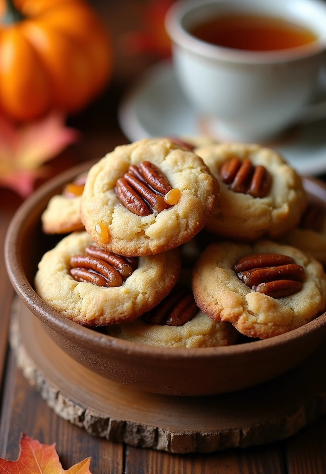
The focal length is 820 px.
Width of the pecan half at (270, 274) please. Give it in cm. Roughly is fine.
about 2 centimeters

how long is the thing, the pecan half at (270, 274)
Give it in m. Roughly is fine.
about 0.03 meters

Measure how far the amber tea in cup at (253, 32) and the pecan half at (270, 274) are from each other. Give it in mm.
about 245 millimeters

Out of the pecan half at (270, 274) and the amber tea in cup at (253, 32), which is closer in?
the pecan half

